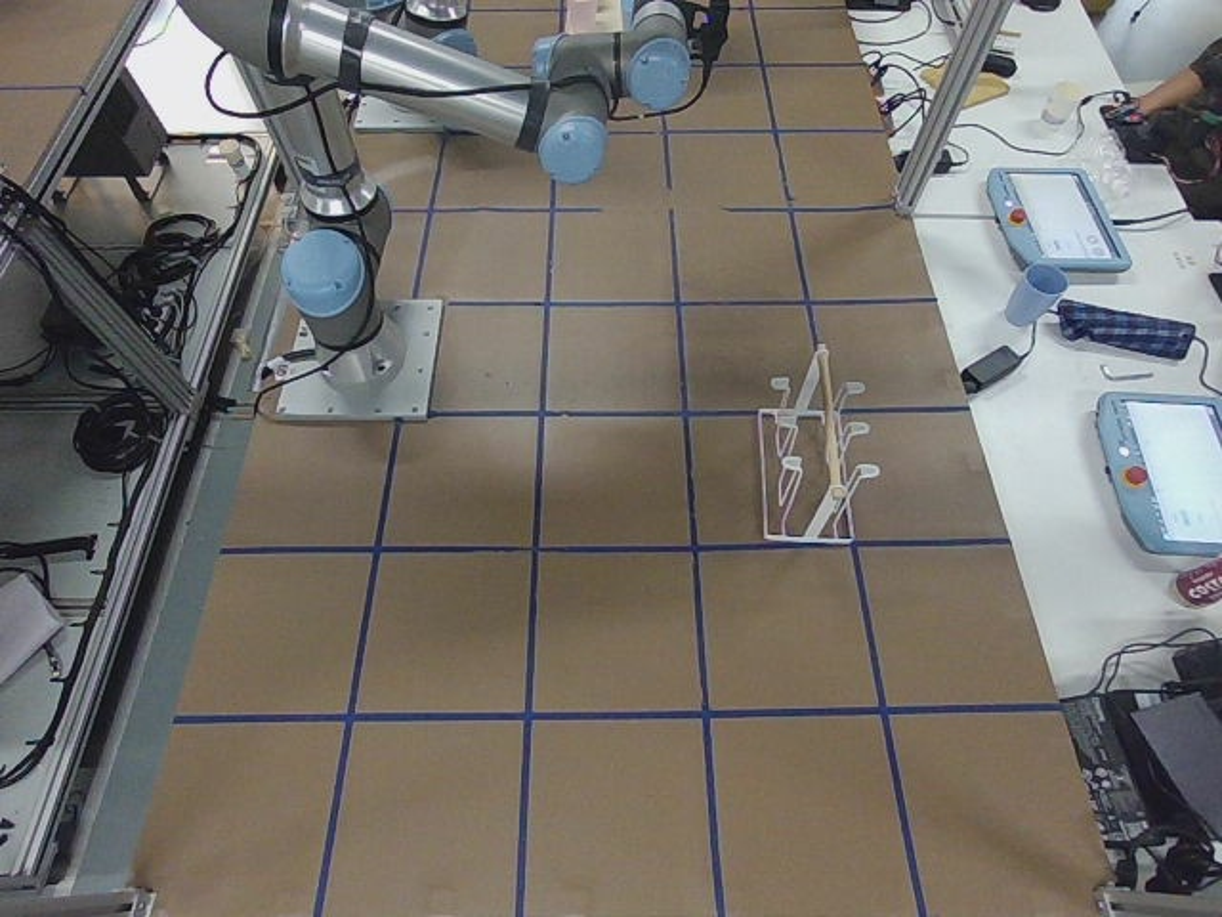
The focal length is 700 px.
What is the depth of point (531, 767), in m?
0.915
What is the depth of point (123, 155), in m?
2.223
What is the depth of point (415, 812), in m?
0.888
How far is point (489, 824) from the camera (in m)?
0.883
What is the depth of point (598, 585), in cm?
103.4
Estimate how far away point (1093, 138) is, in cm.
161.5
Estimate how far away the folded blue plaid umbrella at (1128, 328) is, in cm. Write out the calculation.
True size: about 24.4 cm
Edge pixels: (1061, 314), (1194, 342)
Apparent size = sqrt((1194 - 1061)^2 + (342 - 314)^2) = 136 px
Distance from the camera = focal length * true size / apparent size = 700 * 24.4 / 136 = 125.6 cm
